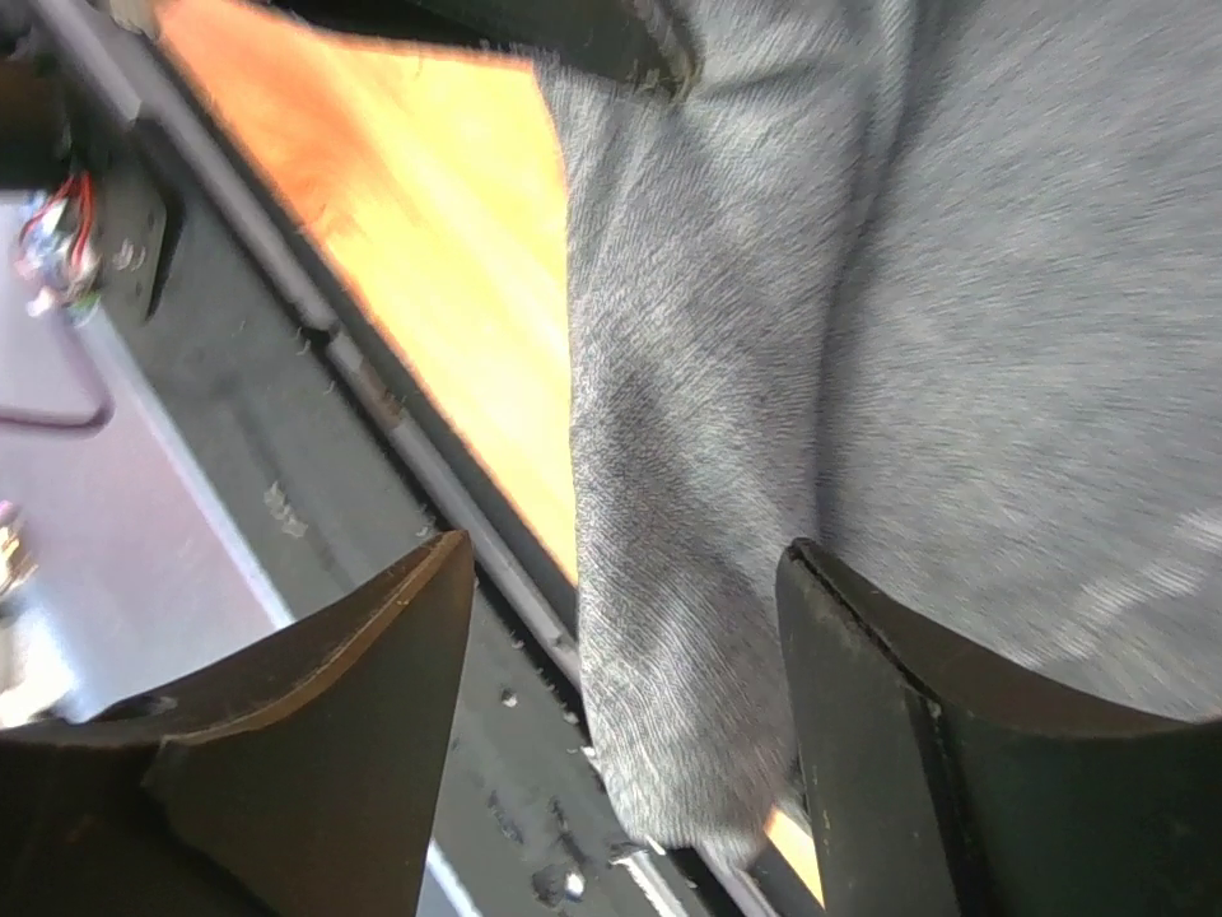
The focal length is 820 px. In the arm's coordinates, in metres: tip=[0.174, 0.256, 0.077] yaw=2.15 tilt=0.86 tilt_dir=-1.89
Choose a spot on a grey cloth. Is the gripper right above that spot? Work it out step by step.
Grey cloth: at (1010, 259)
Going straight down, the gripper lands at: (742, 491)
Offset right in the image ~ 0.048 m
Offset up in the image ~ 0.050 m
Image right, in the arm's axes = (cos(yaw), sin(yaw)) = (cos(2.15), sin(2.15)) = (-0.547, 0.837)
Image up, in the arm's axes = (-sin(yaw), cos(yaw)) = (-0.837, -0.547)
Move = offset right * image right + offset up * image up = 0.048 * (-0.547, 0.837) + 0.050 * (-0.837, -0.547) = (-0.068, 0.013) m
Goal = tip + move = (0.174, 0.256) + (-0.068, 0.013) = (0.106, 0.269) m
Length of the move = sqrt((-0.068)**2 + 0.013**2) = 0.069 m
Lined up (within 0.02 m)? 0.069 >= 0.02, so no
